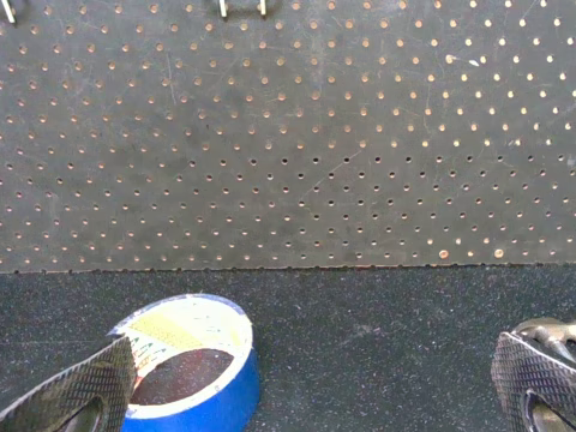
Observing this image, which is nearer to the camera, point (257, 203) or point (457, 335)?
point (457, 335)

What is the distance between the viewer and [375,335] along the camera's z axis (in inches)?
11.36

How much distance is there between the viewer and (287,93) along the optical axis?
0.994ft

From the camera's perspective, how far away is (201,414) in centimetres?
20.5

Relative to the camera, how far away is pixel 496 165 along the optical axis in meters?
0.313

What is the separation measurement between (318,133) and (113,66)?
0.536 ft

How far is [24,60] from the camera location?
310mm

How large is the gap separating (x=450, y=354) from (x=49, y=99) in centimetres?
35.9

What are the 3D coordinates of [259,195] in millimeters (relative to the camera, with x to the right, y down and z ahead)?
(-23, -18, 338)

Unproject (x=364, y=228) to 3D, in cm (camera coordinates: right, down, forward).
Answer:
(6.8, 1.1, 34.4)

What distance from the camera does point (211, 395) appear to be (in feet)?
0.681

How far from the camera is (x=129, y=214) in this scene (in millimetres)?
354

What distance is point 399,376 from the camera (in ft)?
0.839

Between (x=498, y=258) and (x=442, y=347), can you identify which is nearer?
(x=442, y=347)

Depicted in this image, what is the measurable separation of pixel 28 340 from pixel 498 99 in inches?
16.01

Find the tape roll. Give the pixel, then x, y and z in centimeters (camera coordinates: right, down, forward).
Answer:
(192, 359), at (-6.7, 10.2, 28.3)

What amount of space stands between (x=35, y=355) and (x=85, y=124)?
180mm

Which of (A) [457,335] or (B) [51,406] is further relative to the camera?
(A) [457,335]
